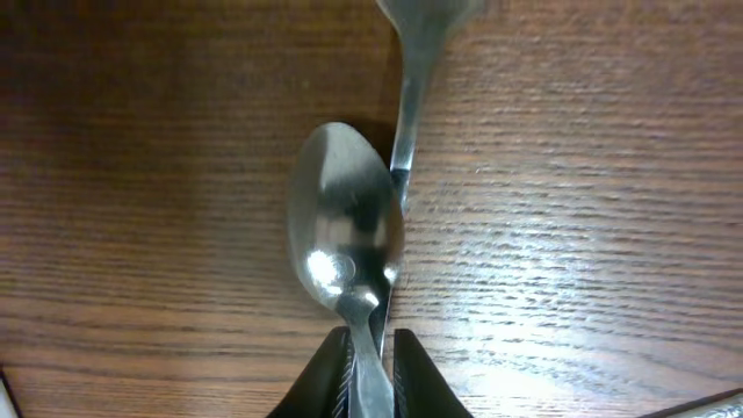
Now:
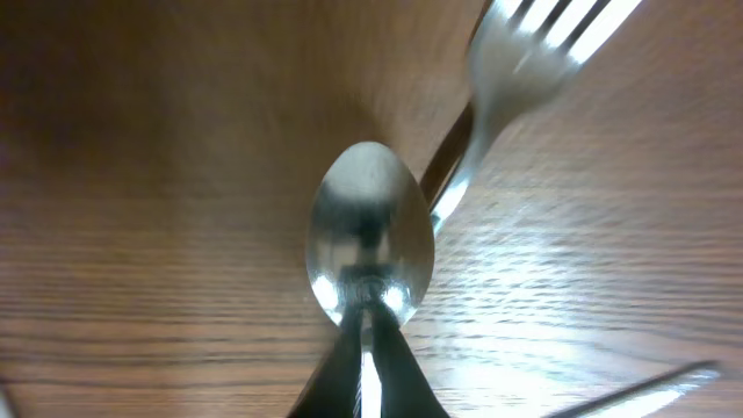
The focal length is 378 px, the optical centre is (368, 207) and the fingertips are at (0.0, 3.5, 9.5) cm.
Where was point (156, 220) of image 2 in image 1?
[170, 197]
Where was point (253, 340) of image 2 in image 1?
[271, 333]
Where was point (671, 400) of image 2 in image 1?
out of view
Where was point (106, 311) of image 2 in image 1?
[114, 294]
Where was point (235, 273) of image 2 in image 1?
[252, 258]
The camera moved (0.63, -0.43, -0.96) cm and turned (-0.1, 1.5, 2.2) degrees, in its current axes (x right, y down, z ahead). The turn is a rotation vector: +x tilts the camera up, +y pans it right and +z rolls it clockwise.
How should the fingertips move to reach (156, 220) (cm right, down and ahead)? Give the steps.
In image 1: (170, 197)
Lens distortion: small
Corrected for the turn = (170, 197) rotated by (0.1, -1.5, -2.2) degrees = (157, 204)
Parallax in y = 204 - 220 = -16 px
Pixels from centre = 204 - 207 = -3 px
Depth = (focal length · move down - pixels from centre · move ahead) / parallax = (378 · (-0.43) - (-3) · (-0.96)) / (-16) = (-162.54 - 2.88) / (-16) = -165.42 / (-16) = 10.3 cm
Right of the camera = (x - centre x) · depth / focal length = (156 - 368) · 10.3 / 378 = -5.8 cm
Down from the camera = (y - centre y) · depth / focal length = (220 - 207) · 10.3 / 378 = 0.4 cm
From the fingertips = (right, down, depth) - fingertips = (-5.8, 0.4, 10.3) - (0.0, 3.5, 9.5) = (-5.8, -3.1, 0.8) cm
Between the fingers? no
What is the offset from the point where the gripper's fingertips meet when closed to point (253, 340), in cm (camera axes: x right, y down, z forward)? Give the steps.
In image 1: (271, 333)
Lens distortion: small
Corrected for the turn = (271, 333) rotated by (0.1, -1.5, -2.2) degrees = (265, 337)
Parallax in x = 265 - 253 = 12 px
Pixels from centre = 265 - 368 = -103 px
Depth = (focal length · move right - pixels from centre · move ahead) / parallax = (378 · 0.63 - (-103) · (-0.96)) / 12 = (238.14 - 98.88) / 12 = 139.26 / 12 = 11.6 cm
Right of the camera = (x - centre x) · depth / focal length = (253 - 368) · 11.6 / 378 = -3.5 cm
Down from the camera = (y - centre y) · depth / focal length = (340 - 207) · 11.6 / 378 = 4.1 cm
From the fingertips = (right, down, depth) - fingertips = (-3.5, 4.1, 11.6) - (0.0, 3.5, 9.5) = (-3.5, 0.6, 2.1) cm
Between the fingers? no
